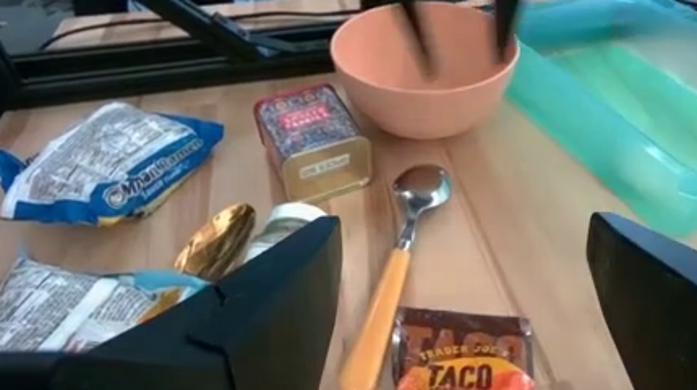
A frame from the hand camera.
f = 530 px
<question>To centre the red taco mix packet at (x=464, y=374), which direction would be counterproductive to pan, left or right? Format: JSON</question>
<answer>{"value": "left"}</answer>
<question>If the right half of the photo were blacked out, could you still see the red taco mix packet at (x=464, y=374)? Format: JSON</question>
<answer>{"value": "no"}</answer>
